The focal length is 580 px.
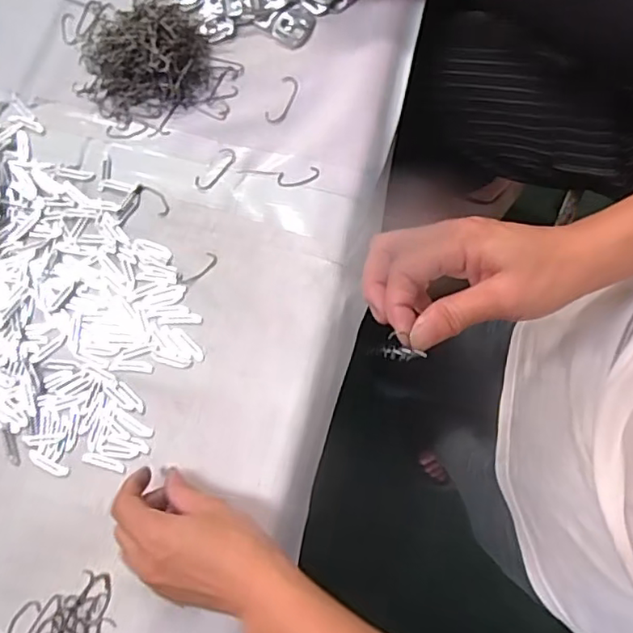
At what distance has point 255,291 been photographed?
1.590ft

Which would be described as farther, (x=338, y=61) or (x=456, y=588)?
(x=456, y=588)

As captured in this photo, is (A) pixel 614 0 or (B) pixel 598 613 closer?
(B) pixel 598 613

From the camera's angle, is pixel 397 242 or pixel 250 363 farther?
pixel 250 363

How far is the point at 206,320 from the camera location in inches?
18.96

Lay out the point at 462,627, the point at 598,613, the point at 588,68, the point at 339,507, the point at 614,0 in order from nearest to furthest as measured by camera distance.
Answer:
1. the point at 598,613
2. the point at 614,0
3. the point at 588,68
4. the point at 462,627
5. the point at 339,507

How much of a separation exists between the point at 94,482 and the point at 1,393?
0.11m

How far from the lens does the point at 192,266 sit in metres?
0.49

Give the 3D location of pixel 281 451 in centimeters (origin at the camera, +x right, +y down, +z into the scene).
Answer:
(-2.6, 10.4, 46.3)

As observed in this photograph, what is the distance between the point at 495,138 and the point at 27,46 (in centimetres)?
46.7

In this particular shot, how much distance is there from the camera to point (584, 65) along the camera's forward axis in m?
0.50

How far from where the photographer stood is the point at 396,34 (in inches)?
20.19

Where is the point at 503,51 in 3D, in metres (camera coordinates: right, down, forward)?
(0.181, -0.257, 0.539)

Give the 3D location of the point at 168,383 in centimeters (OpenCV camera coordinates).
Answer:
(-11.7, 5.2, 47.3)

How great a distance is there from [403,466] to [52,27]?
942 mm

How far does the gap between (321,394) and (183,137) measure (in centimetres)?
25.3

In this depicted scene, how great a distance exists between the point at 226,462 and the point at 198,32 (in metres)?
0.38

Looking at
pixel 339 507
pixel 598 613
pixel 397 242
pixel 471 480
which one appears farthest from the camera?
pixel 339 507

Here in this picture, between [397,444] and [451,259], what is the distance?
37.19 inches

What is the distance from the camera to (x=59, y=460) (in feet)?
1.55

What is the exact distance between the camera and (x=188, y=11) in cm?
52.6

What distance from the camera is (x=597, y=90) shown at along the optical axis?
1.664 ft

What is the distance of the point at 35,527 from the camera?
0.46 metres
